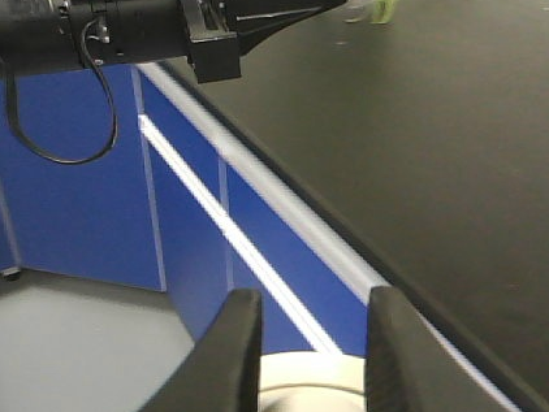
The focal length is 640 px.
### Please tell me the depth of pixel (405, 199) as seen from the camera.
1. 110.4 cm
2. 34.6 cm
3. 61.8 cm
3. 61.8 cm

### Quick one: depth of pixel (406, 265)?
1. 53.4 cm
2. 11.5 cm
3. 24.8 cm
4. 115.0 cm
1. 53.4 cm

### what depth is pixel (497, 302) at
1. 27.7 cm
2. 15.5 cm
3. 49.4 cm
3. 49.4 cm

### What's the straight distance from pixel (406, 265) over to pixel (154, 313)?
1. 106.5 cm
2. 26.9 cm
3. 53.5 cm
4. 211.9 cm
1. 106.5 cm

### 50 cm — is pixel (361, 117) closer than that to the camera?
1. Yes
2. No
2. No

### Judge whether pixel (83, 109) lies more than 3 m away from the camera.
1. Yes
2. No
2. No

